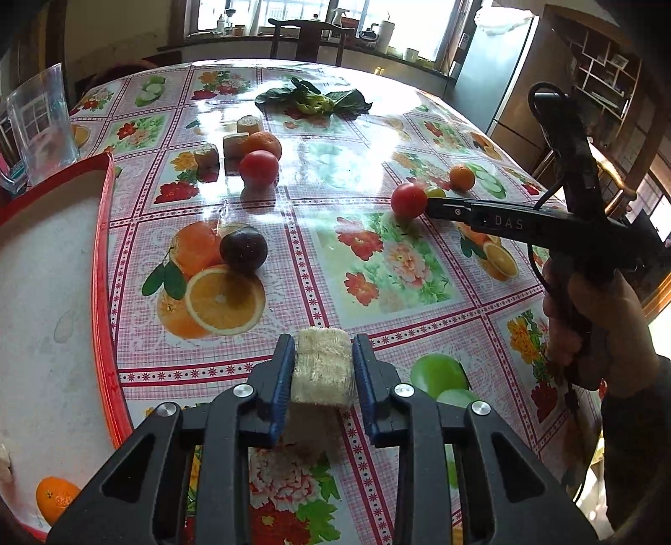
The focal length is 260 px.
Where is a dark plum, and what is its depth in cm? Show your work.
Position in the image: (243, 247)
Opposite edges: (227, 233), (260, 266)
Size in the image = √((260 - 227)² + (266 - 233)²) = 47 px
Actual size ≈ 2.7 cm
Depth = focal length · actual size / size in the image = 260 · 2.7 / 47 = 14.9 cm
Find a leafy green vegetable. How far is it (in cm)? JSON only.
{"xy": [312, 98], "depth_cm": 29.9}
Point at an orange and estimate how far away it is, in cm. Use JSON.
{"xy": [262, 144], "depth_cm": 19.9}
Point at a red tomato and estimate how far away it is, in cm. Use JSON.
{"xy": [259, 167], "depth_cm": 18.5}
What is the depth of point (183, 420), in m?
0.064
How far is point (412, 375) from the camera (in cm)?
13.2
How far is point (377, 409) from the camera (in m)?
0.072
